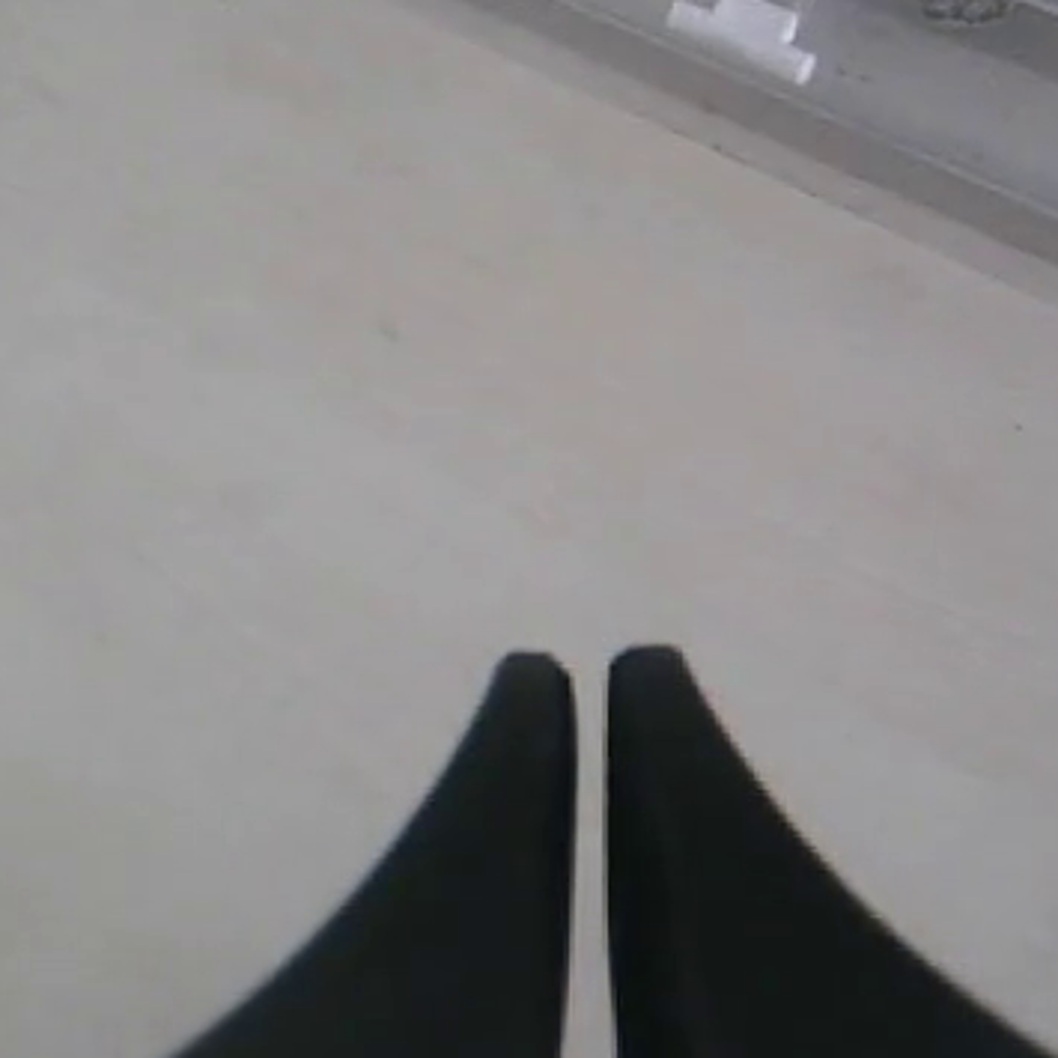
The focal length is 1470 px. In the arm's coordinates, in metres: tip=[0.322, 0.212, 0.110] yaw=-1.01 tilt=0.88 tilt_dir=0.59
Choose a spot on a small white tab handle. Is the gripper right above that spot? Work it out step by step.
Small white tab handle: at (743, 28)
Going straight down, the gripper lands at: (604, 969)
Offset right in the picture ≈ 0.026 m
Offset up in the picture ≈ 0.161 m
Picture right, in the arm's axes = (cos(yaw), sin(yaw)) = (cos(-1.01), sin(-1.01)) = (0.532, -0.847)
Picture up, in the arm's axes = (-sin(yaw), cos(yaw)) = (0.847, 0.532)
Move = offset right × picture right + offset up × picture up = 0.026 × (0.532, -0.847) + 0.161 × (0.847, 0.532) = (0.150, 0.064) m
New position = tip + move = (0.322, 0.212) + (0.150, 0.064) = (0.472, 0.276) m
Length of the move = √(0.150² + 0.064²) = 0.163 m
Lined up (within 0.02 m)? 0.163 ≥ 0.02, so no
